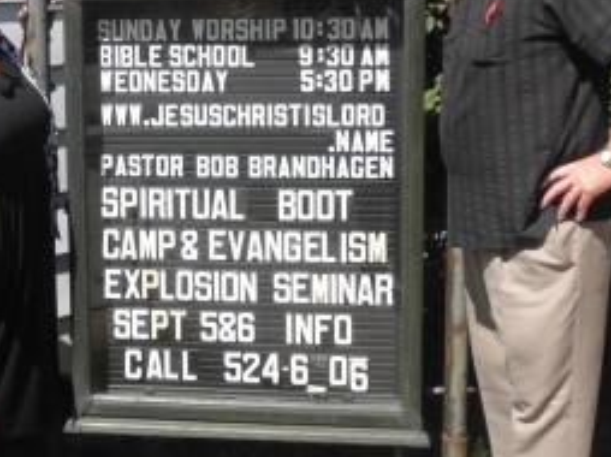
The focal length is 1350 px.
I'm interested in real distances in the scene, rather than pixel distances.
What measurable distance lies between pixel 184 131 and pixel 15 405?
36.2 inches

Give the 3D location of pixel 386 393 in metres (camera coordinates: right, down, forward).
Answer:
(0.22, 0.46, 3.88)

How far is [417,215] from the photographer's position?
3777mm

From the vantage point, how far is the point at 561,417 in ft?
11.0

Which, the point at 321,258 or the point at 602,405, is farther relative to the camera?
the point at 602,405

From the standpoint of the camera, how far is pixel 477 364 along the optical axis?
3.61m

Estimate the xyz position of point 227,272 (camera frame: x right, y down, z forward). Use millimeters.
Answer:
(-223, 126, 3845)

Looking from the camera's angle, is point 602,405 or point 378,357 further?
point 602,405

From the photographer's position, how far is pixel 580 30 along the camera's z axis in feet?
10.3

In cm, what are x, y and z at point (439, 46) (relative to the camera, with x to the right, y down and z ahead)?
(43, -59, 439)

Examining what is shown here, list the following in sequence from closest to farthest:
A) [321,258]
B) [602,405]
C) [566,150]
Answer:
[566,150] → [321,258] → [602,405]

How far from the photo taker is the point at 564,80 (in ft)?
10.6

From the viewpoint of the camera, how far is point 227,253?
3833mm

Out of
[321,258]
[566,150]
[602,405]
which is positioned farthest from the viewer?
[602,405]

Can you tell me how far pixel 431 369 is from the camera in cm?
496

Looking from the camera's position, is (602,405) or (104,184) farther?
(602,405)

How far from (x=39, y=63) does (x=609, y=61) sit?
1649mm

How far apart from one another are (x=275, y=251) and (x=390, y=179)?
0.38 m

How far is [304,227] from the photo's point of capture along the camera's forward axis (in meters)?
3.81

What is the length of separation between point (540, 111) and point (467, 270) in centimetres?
51

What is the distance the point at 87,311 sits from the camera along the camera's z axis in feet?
12.7

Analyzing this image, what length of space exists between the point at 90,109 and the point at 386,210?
2.87 ft

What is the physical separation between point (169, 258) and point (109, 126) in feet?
1.36
